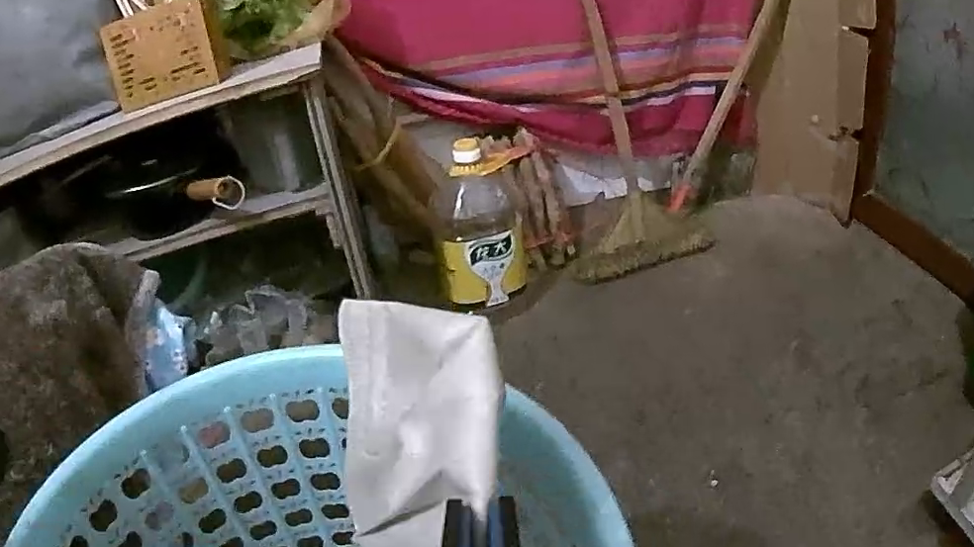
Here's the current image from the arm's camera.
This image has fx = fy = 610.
Q1. In the wrist camera image, does the light blue basket seen at (x=195, y=534) need to be moved right or left to be at the oil bottle?
A1. right

Q2. The gripper's maximum opening is 90 mm. Is the oil bottle too wide to go between the fingers?
A2. yes

Q3. Quick one: is the oil bottle farther from the lens than the light blue basket seen at (x=195, y=534), or closer?
A3. farther

